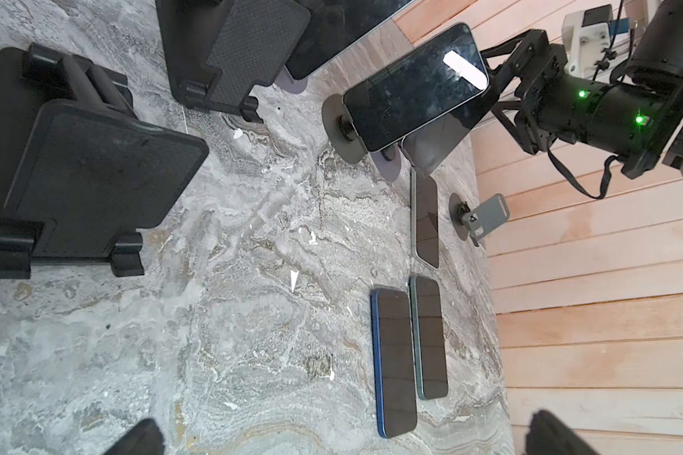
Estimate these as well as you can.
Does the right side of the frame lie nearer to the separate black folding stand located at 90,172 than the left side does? No.
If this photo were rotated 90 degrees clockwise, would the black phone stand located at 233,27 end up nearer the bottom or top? Top.
